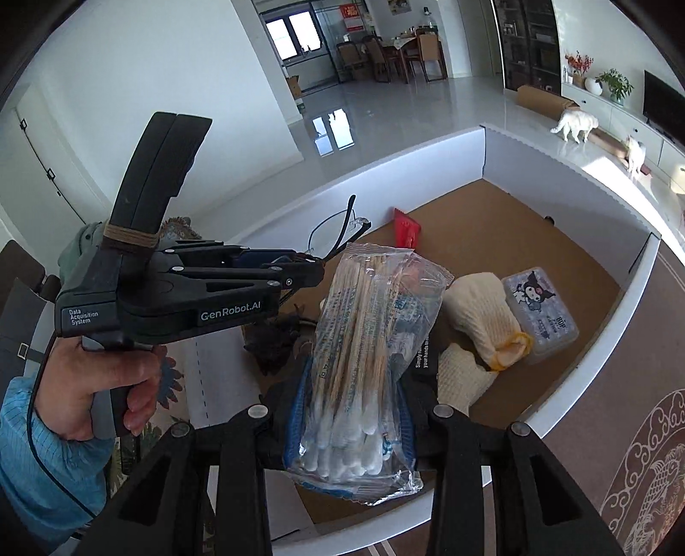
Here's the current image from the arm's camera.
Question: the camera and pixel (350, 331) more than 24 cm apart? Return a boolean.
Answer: False

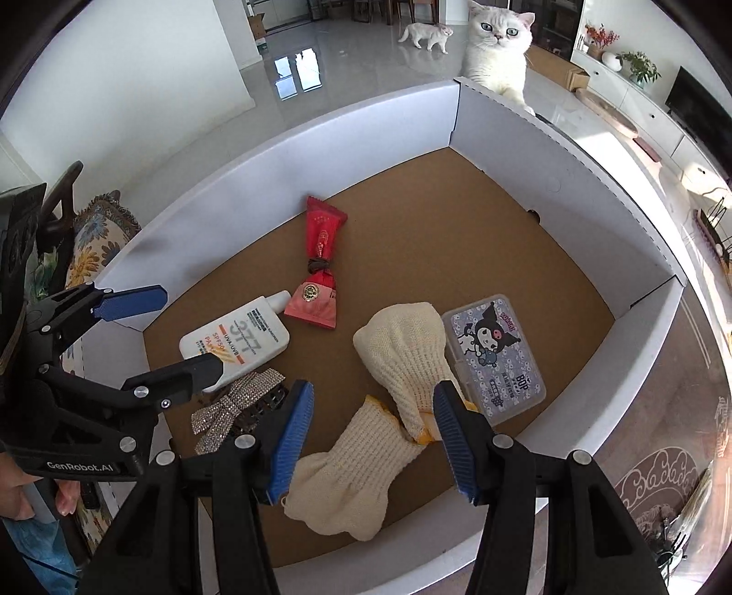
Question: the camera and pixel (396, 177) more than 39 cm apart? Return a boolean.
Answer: False

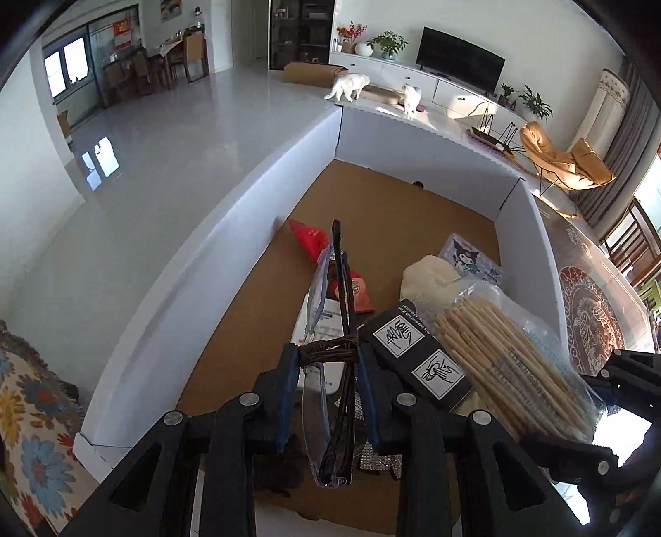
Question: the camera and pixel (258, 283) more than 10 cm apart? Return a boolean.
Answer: True

